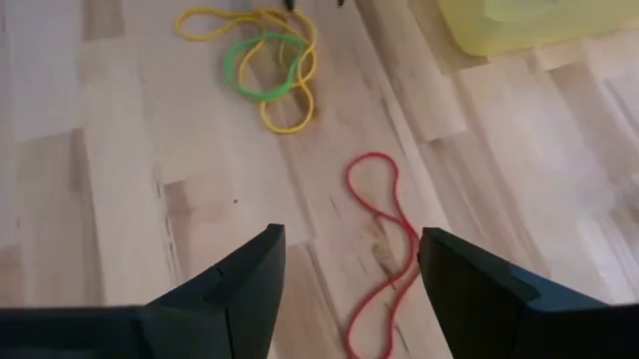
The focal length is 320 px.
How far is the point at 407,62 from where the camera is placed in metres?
0.25

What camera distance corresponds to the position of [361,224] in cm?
21.1

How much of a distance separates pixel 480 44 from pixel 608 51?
4.84 inches

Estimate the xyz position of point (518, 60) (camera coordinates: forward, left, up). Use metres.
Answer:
(0.260, -0.157, 0.097)

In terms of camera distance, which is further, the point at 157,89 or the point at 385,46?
the point at 385,46

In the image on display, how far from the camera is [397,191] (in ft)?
0.72

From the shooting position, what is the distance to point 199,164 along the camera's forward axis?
0.22 m

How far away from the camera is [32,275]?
189 mm

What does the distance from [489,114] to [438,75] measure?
0.05 metres

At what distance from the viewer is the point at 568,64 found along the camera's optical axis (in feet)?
0.86

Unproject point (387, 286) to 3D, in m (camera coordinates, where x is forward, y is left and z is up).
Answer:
(0.200, -0.039, -0.066)

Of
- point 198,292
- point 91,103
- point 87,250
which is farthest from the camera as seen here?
point 91,103

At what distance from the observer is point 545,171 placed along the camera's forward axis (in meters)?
0.23

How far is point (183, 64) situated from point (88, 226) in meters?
0.13

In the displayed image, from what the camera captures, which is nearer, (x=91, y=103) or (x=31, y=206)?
(x=31, y=206)

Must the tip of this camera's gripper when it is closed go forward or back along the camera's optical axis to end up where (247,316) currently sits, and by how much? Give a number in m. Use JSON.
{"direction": "back", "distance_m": 0.041}

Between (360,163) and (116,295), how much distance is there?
0.562 ft

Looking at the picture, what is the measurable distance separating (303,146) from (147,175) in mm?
104

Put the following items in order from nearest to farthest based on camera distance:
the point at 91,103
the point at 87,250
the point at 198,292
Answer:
the point at 198,292 → the point at 87,250 → the point at 91,103

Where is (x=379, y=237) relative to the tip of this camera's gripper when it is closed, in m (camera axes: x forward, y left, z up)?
(0.100, -0.025, -0.019)

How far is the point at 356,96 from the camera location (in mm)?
240

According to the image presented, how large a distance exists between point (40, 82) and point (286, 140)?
0.588 feet

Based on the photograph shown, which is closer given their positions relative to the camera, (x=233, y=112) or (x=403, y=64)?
(x=233, y=112)

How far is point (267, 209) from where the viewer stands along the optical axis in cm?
21.0

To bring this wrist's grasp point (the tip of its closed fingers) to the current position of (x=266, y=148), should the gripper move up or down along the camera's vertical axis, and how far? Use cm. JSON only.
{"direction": "up", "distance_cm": 4.1}

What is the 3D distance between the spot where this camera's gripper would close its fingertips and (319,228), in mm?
101

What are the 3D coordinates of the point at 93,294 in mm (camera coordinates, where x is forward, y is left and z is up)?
(188, 136, -67)
